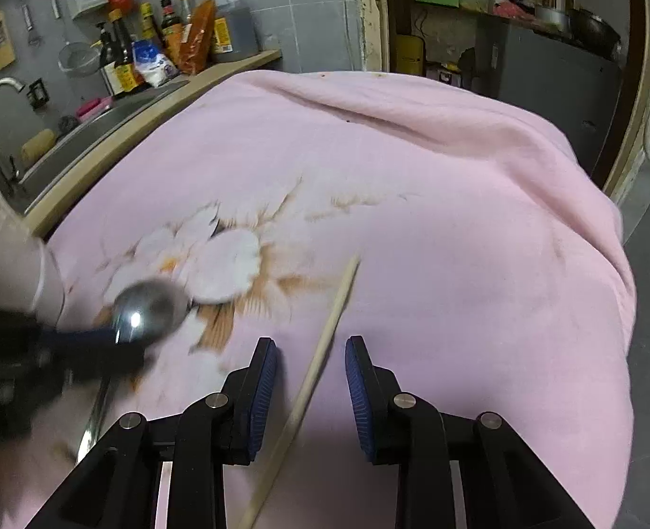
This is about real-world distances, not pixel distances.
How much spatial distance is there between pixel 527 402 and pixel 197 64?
0.77m

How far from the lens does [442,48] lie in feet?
4.16

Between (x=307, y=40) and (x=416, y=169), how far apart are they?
588 mm

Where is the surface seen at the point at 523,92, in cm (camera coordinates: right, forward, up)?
(66.8, 66.8, 56.9)

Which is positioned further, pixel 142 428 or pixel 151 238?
pixel 151 238

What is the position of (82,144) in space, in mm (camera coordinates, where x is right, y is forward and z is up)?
(-642, 525, 329)

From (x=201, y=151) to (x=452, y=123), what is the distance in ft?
0.70

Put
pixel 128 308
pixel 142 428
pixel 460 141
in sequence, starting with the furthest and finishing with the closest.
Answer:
1. pixel 460 141
2. pixel 128 308
3. pixel 142 428

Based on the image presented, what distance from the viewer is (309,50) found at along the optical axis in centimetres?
56.0

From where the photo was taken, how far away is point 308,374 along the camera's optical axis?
0.11 meters

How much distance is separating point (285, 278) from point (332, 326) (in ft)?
0.12

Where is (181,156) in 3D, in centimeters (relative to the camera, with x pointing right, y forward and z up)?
(-13.3, 23.5, 10.2)

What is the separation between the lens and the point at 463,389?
10.0 centimetres

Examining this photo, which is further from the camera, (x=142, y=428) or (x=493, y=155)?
(x=493, y=155)

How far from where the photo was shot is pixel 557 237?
136mm

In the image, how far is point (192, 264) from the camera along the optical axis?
6.04 inches

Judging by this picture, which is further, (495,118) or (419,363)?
(495,118)

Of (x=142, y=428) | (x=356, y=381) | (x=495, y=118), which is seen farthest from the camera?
(x=495, y=118)

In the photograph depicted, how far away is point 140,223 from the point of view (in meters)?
0.18

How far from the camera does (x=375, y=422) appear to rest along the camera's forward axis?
0.07 meters

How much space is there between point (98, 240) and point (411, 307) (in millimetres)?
231

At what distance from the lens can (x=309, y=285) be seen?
0.463 feet

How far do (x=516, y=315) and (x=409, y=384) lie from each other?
0.06 meters
